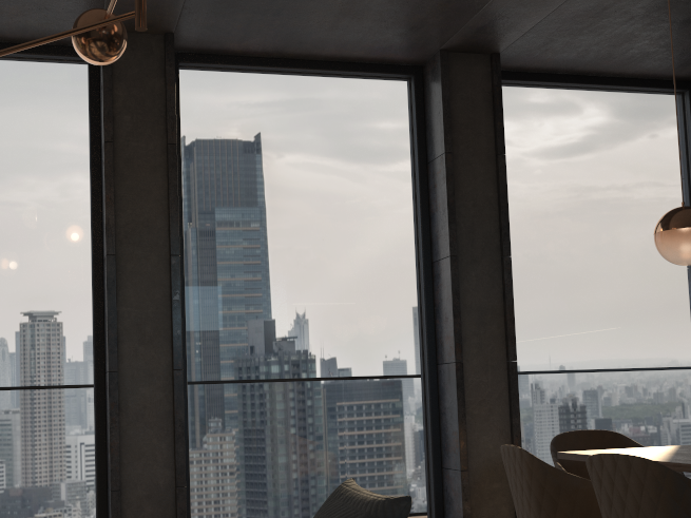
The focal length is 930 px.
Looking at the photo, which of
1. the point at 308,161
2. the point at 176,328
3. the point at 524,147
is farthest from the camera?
the point at 524,147

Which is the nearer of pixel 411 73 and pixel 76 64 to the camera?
pixel 76 64

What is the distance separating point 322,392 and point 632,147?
8.54ft

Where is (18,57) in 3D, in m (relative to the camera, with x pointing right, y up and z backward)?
(-1.78, 1.10, -5.06)

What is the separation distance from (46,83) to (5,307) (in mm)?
1249

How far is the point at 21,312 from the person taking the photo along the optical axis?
4.85m

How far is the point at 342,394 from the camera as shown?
17.4ft

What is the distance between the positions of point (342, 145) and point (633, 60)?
187cm

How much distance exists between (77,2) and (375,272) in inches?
86.4

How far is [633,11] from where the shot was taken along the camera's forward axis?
512 centimetres

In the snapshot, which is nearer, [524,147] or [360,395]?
[360,395]

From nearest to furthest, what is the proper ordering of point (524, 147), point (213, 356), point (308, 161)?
point (213, 356), point (308, 161), point (524, 147)

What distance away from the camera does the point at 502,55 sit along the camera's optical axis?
566 centimetres

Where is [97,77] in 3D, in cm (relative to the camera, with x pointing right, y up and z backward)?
(-137, 100, -513)

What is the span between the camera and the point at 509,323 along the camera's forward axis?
537cm

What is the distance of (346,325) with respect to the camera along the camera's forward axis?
5.39 meters

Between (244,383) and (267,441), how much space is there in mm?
351

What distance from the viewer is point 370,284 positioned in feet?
18.0

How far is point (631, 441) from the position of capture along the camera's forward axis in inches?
177

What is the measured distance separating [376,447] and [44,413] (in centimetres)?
187

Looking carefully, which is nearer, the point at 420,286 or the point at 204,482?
the point at 204,482

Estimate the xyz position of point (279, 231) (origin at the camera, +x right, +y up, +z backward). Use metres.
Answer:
(-0.38, 0.16, -5.36)

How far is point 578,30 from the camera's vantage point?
17.5 feet
